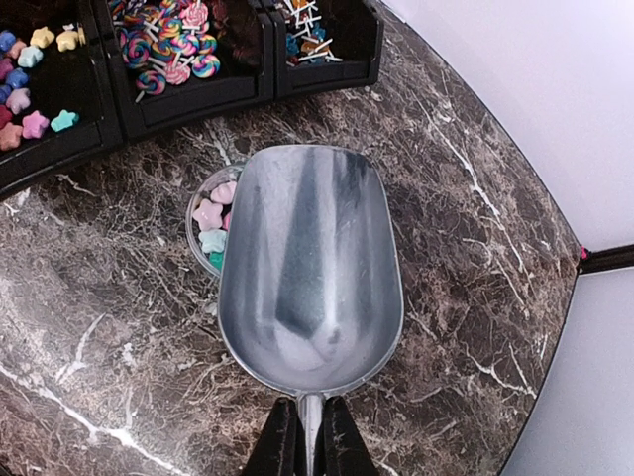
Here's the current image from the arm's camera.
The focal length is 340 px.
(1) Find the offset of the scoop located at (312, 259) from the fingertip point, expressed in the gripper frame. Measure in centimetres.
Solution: 0.1 centimeters to the right, 2.5 centimeters up and 5.0 centimeters forward
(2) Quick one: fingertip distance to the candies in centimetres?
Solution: approx. 18.4 centimeters
